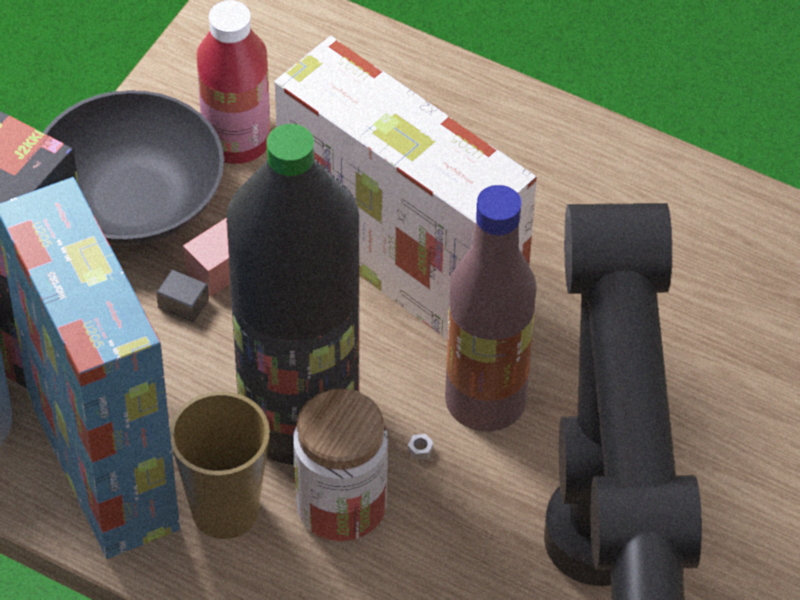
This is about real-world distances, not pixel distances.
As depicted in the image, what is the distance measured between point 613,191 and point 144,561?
0.481 meters

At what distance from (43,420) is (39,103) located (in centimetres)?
132.6

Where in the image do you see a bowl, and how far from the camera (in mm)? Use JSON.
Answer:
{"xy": [141, 162], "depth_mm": 2099}

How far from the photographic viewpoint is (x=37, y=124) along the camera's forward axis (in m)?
3.194

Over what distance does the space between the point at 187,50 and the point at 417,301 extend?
0.323 meters

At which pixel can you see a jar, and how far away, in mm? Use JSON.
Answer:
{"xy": [341, 464], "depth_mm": 1821}

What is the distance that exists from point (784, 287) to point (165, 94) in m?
0.513

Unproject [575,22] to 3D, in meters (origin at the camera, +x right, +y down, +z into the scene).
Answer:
(0.215, -0.339, 3.300)

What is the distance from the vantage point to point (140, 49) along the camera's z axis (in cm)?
326.5

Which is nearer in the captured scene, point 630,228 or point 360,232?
point 630,228

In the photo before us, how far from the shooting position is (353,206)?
177.7cm

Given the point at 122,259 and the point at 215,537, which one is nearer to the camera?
the point at 215,537

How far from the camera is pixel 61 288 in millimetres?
1746

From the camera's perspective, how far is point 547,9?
10.866ft

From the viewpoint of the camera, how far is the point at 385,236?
6.476 feet

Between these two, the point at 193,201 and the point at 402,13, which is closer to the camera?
the point at 193,201

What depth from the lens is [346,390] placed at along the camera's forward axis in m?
1.850

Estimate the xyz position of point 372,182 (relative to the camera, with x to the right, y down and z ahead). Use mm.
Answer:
(-20, -84, 1937)

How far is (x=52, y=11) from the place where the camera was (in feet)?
10.828
